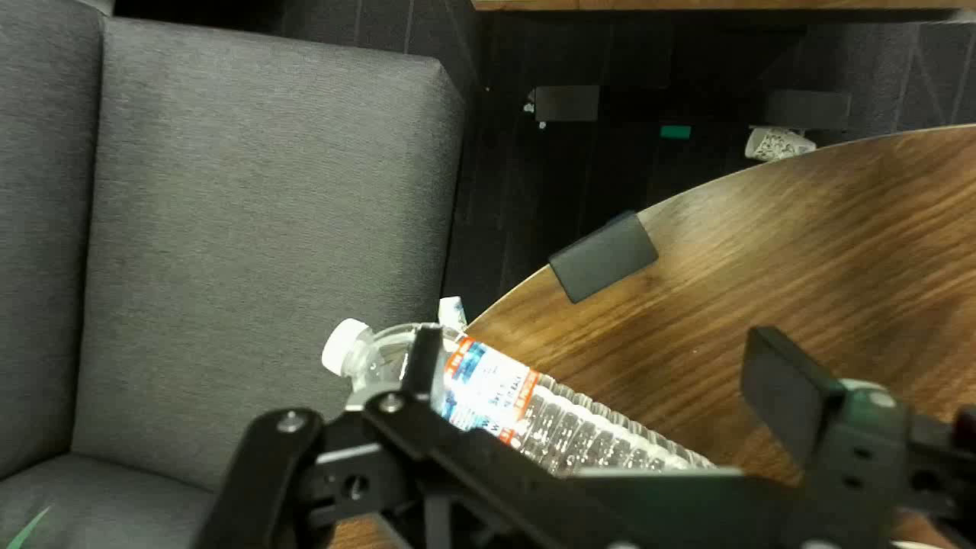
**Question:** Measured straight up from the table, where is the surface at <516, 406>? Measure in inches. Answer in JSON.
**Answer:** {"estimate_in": 2.2}

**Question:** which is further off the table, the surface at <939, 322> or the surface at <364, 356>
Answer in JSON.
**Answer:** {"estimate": "surface at <364, 356>"}

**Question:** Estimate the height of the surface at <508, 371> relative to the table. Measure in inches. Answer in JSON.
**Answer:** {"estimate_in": 1.8}

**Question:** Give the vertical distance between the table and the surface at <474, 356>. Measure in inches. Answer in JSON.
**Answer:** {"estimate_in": 1.7}

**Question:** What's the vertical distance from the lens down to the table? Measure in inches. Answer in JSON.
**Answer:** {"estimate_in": 11.6}

